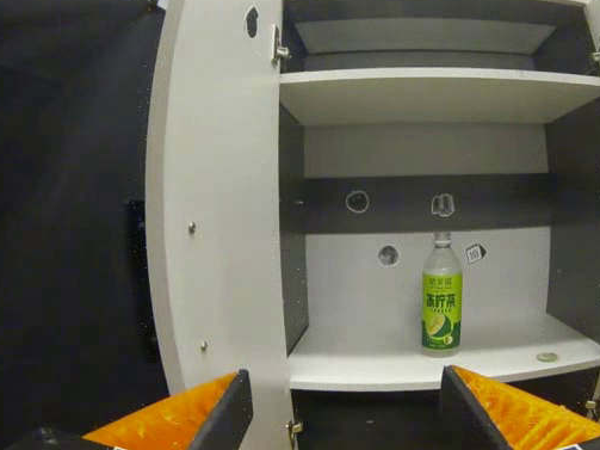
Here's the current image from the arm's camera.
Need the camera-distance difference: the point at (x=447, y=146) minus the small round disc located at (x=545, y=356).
200 mm.
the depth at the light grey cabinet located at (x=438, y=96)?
484 mm.
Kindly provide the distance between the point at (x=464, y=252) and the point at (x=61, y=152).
910 mm.
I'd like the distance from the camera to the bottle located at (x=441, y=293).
500 mm.
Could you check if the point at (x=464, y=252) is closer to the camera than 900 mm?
Yes.
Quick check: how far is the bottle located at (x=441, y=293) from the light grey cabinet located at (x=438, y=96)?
318 mm.
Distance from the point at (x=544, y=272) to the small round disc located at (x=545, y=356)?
245 mm.
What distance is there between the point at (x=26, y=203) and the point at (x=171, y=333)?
715 mm.
